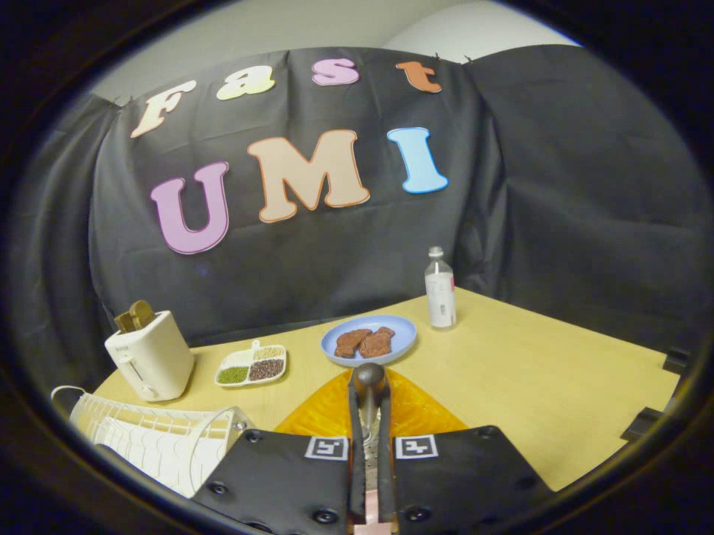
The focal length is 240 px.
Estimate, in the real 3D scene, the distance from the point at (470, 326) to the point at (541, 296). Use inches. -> 25.4in
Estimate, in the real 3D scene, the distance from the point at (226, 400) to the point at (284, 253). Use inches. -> 20.8in
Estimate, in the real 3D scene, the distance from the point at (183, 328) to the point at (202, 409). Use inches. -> 20.3in
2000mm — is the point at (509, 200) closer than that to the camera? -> yep
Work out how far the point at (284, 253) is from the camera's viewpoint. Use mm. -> 749mm
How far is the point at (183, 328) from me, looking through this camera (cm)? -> 68.8cm
